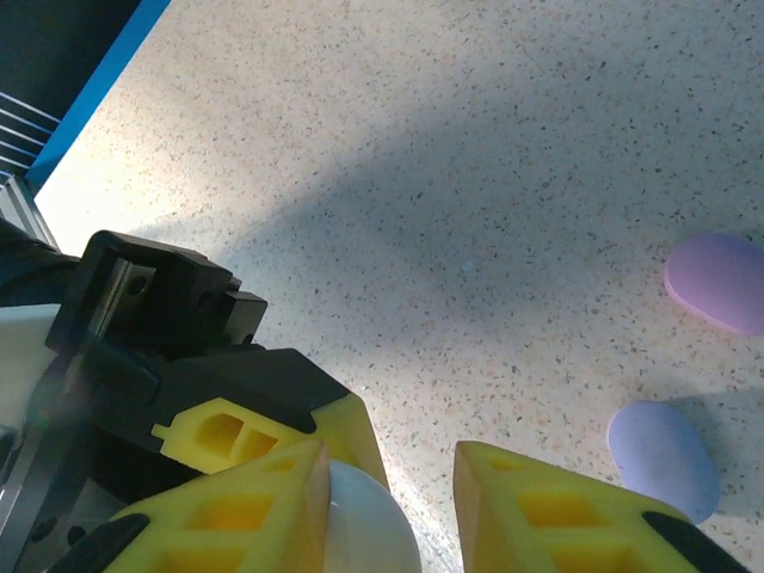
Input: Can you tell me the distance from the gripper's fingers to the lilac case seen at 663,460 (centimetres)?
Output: 19.2
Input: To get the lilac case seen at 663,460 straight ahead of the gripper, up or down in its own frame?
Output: down
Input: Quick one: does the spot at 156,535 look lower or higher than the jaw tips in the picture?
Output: lower
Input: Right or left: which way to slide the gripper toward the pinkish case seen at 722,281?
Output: right
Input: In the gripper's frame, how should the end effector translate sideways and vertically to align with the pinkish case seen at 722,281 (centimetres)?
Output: 16.4 right, 2.3 down
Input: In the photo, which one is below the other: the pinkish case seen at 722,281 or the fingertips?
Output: the fingertips
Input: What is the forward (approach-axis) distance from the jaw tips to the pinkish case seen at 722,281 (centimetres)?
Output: 13.8
